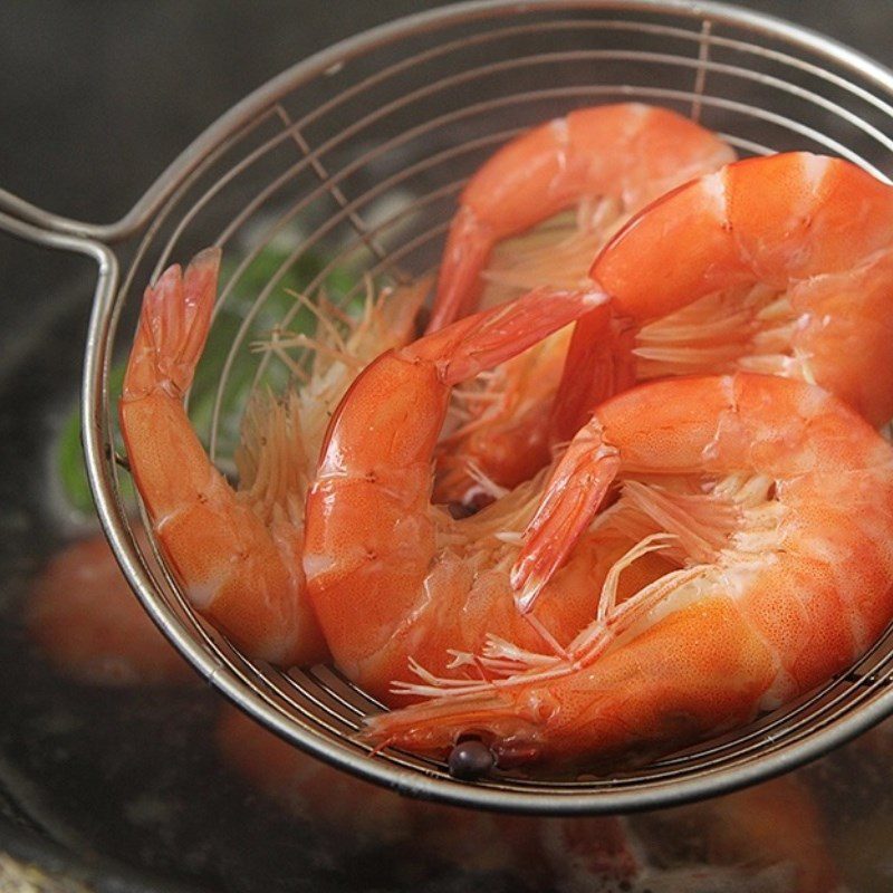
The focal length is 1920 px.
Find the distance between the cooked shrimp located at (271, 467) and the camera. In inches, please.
~13.4 in
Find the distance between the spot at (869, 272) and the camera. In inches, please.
~12.9 in
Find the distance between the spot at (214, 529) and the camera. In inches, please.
~12.3 in
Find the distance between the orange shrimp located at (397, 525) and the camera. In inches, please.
~12.4 in
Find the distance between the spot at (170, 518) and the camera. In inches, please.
~12.2 in
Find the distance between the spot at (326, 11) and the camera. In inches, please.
~18.4 in
